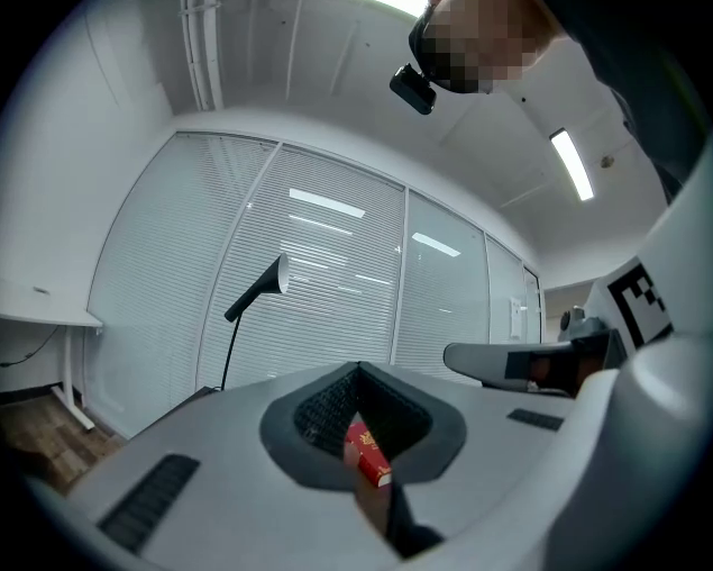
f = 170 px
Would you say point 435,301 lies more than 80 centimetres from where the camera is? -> Yes
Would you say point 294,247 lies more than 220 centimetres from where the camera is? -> No
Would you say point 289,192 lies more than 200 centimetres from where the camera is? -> No
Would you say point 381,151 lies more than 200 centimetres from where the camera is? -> No
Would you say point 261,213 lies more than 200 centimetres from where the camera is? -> No
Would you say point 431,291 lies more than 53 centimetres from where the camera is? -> Yes
